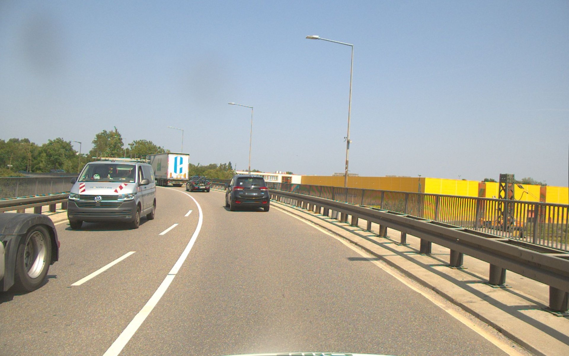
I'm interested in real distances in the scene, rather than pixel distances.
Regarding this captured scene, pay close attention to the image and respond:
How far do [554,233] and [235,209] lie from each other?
44.7ft

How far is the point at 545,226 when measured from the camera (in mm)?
9775

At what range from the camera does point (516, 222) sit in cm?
1099

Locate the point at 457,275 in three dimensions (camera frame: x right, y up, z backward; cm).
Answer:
(244, -138, -693)

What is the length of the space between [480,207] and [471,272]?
237 inches

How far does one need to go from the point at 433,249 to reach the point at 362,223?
5.50 metres

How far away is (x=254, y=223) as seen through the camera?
1558 cm

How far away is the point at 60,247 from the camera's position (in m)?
7.17

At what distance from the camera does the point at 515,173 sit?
17.4 meters

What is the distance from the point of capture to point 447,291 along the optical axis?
6.25m

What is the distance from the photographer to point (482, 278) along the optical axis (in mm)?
6727

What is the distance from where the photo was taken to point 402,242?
405 inches

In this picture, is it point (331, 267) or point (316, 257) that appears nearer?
point (331, 267)

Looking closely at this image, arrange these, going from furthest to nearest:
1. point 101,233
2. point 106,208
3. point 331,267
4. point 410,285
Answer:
point 106,208, point 101,233, point 331,267, point 410,285

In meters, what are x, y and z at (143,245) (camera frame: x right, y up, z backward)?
(-3.12, -1.44, -10.26)

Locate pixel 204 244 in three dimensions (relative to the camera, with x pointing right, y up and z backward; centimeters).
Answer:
(-185, -145, -1041)

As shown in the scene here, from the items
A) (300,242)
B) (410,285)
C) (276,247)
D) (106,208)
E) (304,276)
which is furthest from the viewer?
(106,208)

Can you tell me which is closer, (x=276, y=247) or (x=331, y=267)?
(x=331, y=267)

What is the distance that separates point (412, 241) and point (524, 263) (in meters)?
5.18

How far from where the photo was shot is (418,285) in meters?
6.67

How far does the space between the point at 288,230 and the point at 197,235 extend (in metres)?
2.65

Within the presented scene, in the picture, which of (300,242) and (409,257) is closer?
(409,257)

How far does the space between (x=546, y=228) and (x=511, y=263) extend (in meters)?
4.90
